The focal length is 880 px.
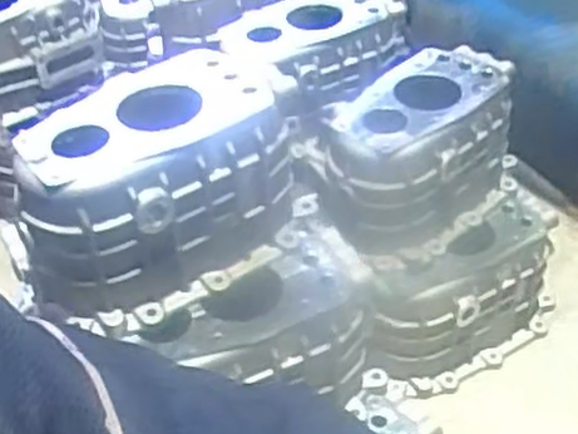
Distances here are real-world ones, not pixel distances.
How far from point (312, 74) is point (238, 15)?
0.502 ft

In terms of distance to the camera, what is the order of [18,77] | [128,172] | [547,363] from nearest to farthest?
[128,172]
[547,363]
[18,77]

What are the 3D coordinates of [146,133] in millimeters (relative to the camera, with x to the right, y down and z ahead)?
(-128, -75, 774)

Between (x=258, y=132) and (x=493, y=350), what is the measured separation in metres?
0.540

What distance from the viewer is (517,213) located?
1180 millimetres

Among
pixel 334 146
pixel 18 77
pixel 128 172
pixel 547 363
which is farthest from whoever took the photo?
pixel 18 77

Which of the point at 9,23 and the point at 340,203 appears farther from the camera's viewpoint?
the point at 9,23

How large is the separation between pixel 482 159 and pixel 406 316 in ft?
0.784

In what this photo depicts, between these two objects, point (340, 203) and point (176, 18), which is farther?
point (176, 18)

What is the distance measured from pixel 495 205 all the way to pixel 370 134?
243mm

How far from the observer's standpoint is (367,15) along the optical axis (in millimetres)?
1286

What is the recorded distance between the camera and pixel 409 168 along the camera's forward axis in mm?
1054

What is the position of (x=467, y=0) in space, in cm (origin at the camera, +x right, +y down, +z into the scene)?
(31.4, -38.4, 157.3)

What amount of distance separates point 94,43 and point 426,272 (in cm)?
66.7

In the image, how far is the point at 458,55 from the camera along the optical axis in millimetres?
1182

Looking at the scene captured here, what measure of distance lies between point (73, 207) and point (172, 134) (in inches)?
4.33

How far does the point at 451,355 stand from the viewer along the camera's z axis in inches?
44.72

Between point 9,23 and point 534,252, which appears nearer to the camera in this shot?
point 534,252

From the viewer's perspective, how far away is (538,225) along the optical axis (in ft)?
3.748

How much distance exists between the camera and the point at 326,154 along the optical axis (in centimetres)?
107.3

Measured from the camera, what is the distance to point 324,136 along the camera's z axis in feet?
3.515

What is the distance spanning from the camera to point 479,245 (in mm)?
1128

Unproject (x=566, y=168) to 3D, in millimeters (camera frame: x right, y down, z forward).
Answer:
(432, -76, 1405)
